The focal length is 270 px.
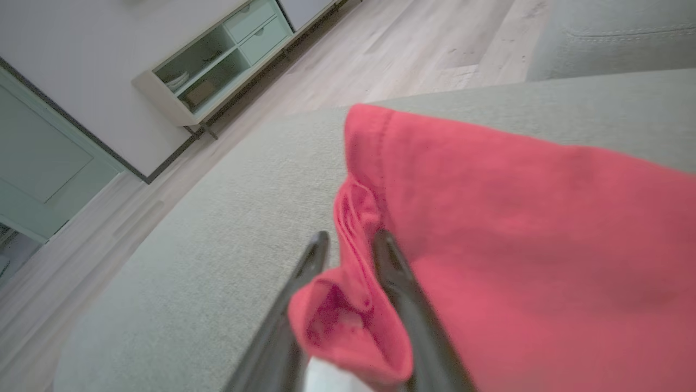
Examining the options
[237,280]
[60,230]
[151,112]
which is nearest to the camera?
[237,280]

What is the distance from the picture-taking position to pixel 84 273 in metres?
1.446

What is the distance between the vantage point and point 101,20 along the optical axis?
1368mm

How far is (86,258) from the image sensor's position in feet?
5.099

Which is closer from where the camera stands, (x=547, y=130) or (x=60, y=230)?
(x=547, y=130)

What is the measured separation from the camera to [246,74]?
1775 millimetres

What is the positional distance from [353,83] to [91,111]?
58.39 inches

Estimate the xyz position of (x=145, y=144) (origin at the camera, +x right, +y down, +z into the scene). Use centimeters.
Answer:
(-130.3, -46.7, 168.1)

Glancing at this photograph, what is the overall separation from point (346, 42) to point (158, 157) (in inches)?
58.03

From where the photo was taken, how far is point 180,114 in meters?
1.632

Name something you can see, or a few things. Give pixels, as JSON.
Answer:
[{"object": "garment", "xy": [517, 228]}]

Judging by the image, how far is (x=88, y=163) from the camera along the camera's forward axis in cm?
210.3

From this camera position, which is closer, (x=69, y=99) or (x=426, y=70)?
(x=426, y=70)

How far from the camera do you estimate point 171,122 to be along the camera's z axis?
5.761 ft

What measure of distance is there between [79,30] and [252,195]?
1.937 m

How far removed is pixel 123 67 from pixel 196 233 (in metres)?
1.884

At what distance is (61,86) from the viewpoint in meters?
1.327

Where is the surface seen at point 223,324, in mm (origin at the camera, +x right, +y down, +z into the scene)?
(-86, 74, 183)
